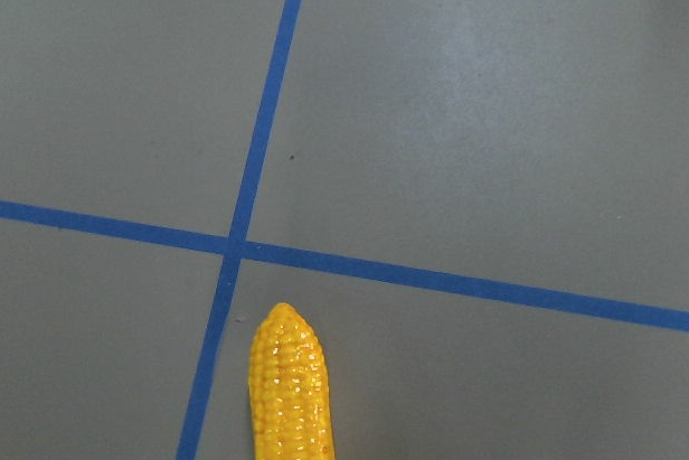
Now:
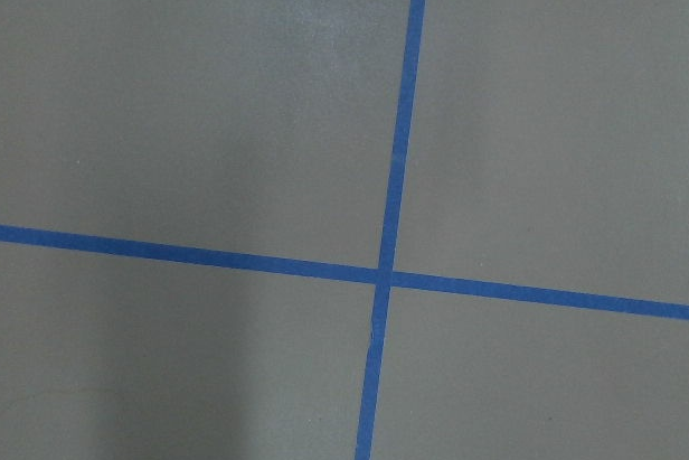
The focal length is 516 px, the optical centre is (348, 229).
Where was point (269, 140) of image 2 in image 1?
out of view
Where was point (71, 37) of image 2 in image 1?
[598, 83]
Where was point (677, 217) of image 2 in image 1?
out of view
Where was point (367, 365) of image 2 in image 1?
out of view
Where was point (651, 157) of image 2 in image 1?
out of view
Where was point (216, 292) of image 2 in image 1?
out of view
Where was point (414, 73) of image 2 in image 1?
out of view
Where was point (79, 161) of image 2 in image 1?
[618, 216]
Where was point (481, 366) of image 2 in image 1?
out of view
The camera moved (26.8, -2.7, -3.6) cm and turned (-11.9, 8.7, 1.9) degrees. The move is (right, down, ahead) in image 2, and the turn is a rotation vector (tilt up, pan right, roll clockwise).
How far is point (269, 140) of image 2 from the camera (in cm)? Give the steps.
Match in image 1: out of view, so can't triangulate
Estimated depth: about 33.3 cm
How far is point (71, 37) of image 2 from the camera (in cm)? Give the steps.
Match in image 1: (598, 83)
Lens distortion: small
With the camera's turn undone = (598, 83) rotated by (11.9, -8.7, -1.9) degrees = (517, -36)
Shift in x = 517 - 71 = 446 px
Pixels from centre = 517 - 348 = 169 px
Depth = (focal length * move right - pixels from centre * move ahead) / shift = (516 * 26.8 - 169 * (-3.6)) / 446 = (13828.8 - (-608.4)) / 446 = 14437.2 / 446 = 32.4 cm
